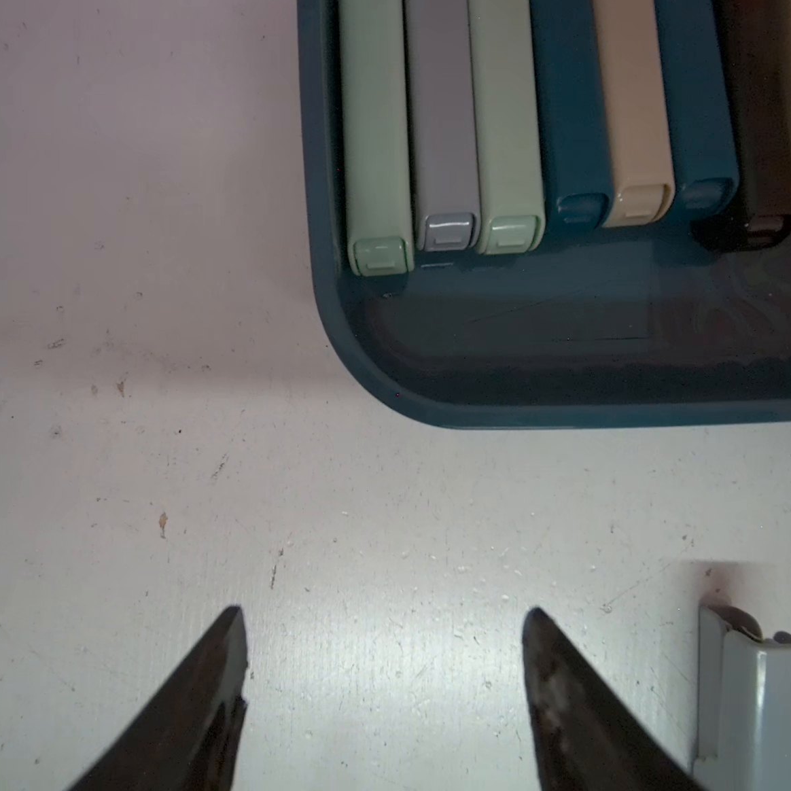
Measured from the fingertips, the beige case located at (637, 138) is 0.215 meters away.
